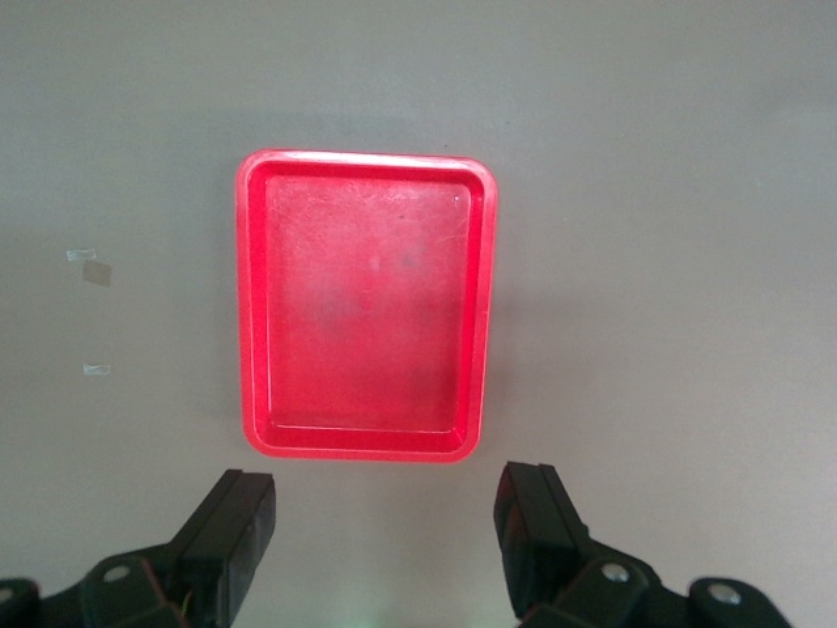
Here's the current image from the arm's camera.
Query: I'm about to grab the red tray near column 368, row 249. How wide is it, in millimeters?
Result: 264 millimeters
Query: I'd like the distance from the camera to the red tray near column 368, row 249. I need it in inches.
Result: 21.6 inches
